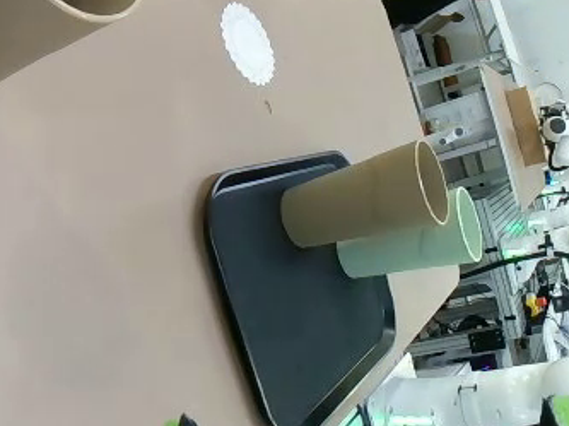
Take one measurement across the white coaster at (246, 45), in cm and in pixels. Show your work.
Actual size: about 10.1 cm
Edges: (230, 4), (265, 86)
Apparent size = sqrt((265 - 230)^2 + (86 - 4)^2) = 89 px
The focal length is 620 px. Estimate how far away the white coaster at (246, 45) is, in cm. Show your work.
Depth = focal length * actual size / apparent size = 620 * 10.1 / 89 = 70.4 cm
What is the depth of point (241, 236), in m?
0.566
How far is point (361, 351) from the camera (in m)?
0.733
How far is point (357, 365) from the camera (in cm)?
72.1
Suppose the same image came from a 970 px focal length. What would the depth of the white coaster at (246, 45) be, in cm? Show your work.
Depth = focal length * actual size / apparent size = 970 * 10.1 / 89 = 110.1 cm
